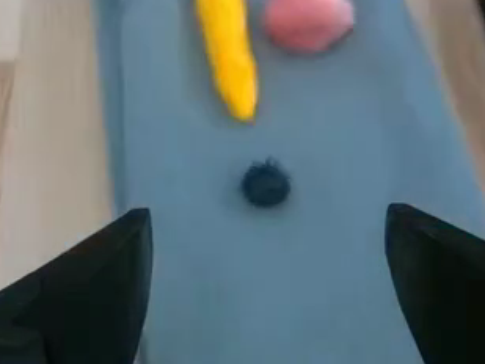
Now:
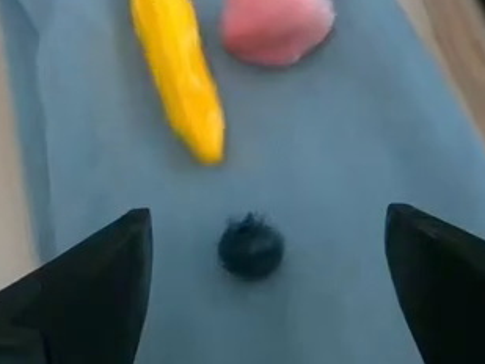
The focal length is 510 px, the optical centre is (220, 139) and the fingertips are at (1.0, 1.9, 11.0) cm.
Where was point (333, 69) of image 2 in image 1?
[349, 60]
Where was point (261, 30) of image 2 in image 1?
[294, 23]
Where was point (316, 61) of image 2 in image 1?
[336, 53]
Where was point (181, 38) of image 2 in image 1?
[231, 22]
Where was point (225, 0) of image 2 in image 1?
out of view
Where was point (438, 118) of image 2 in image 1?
[428, 110]
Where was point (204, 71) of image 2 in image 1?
[247, 50]
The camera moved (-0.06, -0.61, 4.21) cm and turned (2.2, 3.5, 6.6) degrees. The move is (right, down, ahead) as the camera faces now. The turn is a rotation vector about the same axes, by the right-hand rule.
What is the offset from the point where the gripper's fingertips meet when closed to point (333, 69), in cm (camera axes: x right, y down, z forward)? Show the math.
In image 1: (349, 60)
Lens distortion: small
Corrected for the turn = (349, 60) rotated by (-2.2, -3.5, -6.6) degrees = (307, 69)
Disparity in x = 307 - 333 = -26 px
Pixels from centre = 307 - 220 = 87 px
Depth = (focal length * move right - pixels from centre * move ahead) / disparity = (510 * (-0.06) - 87 * 4.21) / (-26) = (-30.6 - 366.27) / (-26) = -396.87 / (-26) = 15.3 cm
Right of the camera = (x - centre x) * depth / focal length = (333 - 220) * 15.3 / 510 = 3.4 cm
Down from the camera = (y - centre y) * depth / focal length = (69 - 139) * 15.3 / 510 = -2.1 cm
From the fingertips = (right, down, depth) - fingertips = (3.4, -2.1, 15.3) - (1.0, 1.9, 11.0) = (2.4, -4.0, 4.3) cm
Between the fingers? no
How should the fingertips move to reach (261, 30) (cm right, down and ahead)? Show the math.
In image 1: (294, 23)
Lens distortion: small
Corrected for the turn = (294, 23) rotated by (-2.2, -3.5, -6.6) degrees = (250, 38)
Disparity in x = 250 - 261 = -11 px
Pixels from centre = 250 - 220 = 30 px
Depth = (focal length * move right - pixels from centre * move ahead) / disparity = (510 * (-0.06) - 30 * 4.21) / (-11) = (-30.6 - 126.3) / (-11) = -156.9 / (-11) = 14.3 cm
Right of the camera = (x - centre x) * depth / focal length = (261 - 220) * 14.3 / 510 = 1.1 cm
Down from the camera = (y - centre y) * depth / focal length = (30 - 139) * 14.3 / 510 = -3.1 cm
From the fingertips = (right, down, depth) - fingertips = (1.1, -3.1, 14.3) - (1.0, 1.9, 11.0) = (0.1, -5.0, 3.3) cm
Between the fingers? no
